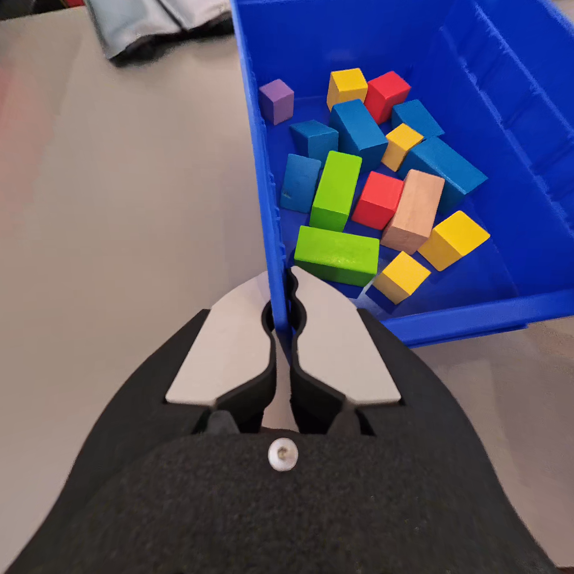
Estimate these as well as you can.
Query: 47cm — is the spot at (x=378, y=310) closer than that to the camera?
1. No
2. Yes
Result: 2.
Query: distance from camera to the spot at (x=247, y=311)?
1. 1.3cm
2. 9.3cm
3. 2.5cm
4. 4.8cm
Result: 2.
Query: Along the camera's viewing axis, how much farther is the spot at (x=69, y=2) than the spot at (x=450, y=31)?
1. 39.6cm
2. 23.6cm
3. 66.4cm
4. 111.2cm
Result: 4.
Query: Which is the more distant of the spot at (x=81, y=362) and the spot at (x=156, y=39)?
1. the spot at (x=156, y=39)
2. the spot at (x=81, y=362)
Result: 1.
